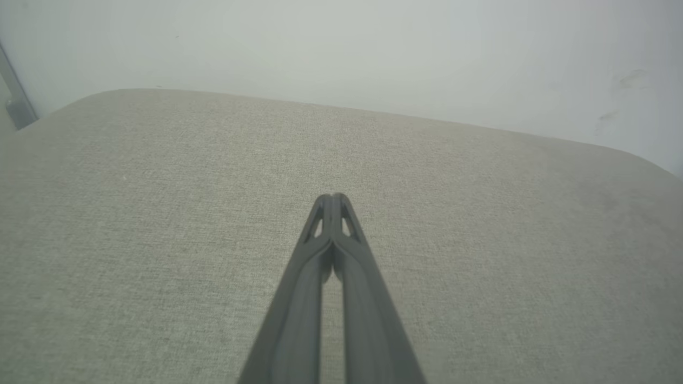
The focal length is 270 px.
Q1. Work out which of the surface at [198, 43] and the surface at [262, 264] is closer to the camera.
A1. surface at [262, 264]

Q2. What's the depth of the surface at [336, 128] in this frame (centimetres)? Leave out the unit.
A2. 37.2

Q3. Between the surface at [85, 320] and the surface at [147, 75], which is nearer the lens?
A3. surface at [85, 320]

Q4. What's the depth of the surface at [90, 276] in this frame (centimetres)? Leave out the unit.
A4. 17.1

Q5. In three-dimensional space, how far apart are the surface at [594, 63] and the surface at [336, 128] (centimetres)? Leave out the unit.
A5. 65.6

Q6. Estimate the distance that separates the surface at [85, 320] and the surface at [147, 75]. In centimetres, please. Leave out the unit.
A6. 62.1

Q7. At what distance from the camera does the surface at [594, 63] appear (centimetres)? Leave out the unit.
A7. 57.3

